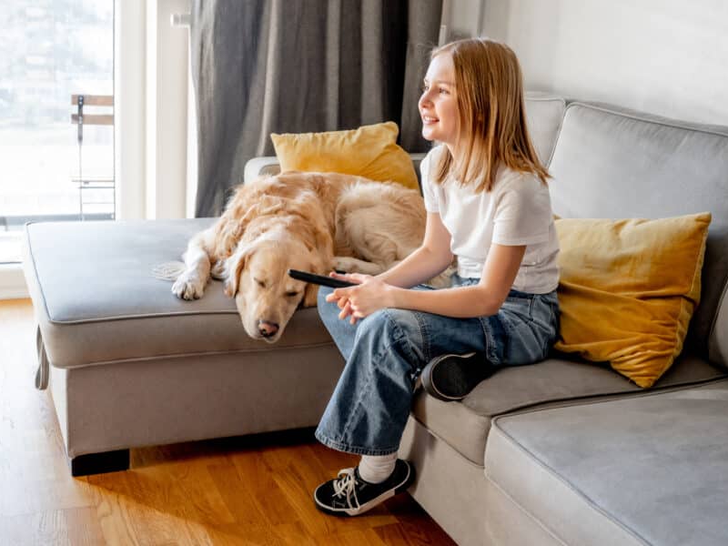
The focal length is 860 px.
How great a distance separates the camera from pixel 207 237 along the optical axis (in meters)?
2.61

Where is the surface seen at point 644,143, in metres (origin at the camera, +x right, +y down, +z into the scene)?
(0.74, -0.34, 2.29)

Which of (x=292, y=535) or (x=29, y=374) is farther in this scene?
(x=29, y=374)

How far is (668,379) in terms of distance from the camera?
1998 millimetres

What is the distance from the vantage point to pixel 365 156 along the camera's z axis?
310 cm

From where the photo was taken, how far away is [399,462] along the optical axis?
205cm

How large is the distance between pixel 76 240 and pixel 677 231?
1.72 metres

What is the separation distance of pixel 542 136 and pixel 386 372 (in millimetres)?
1164

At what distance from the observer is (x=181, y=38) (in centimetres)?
351

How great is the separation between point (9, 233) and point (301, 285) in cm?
196

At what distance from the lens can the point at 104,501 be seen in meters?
2.13

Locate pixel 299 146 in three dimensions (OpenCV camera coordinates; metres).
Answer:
(-0.23, -0.45, 3.07)

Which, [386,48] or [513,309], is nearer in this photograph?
[513,309]

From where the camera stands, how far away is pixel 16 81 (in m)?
3.54

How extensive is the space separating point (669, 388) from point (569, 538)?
61 cm

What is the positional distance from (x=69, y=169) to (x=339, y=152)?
135cm

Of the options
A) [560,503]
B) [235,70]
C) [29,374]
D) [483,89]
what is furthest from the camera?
[235,70]

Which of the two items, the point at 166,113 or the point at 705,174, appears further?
the point at 166,113

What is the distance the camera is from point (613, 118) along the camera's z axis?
243 centimetres

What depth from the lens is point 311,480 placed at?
2295 mm

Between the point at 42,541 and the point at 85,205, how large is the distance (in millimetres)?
2147

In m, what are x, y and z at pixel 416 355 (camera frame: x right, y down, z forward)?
(0.11, 0.18, 1.85)

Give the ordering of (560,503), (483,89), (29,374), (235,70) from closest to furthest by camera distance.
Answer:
(560,503), (483,89), (29,374), (235,70)
